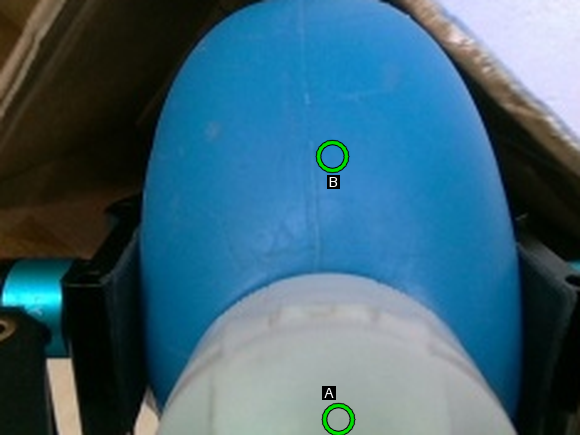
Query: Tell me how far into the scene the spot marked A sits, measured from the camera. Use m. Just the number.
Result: 0.05
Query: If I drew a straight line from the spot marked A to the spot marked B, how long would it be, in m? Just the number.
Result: 0.04
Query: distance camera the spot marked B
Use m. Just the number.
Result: 0.08
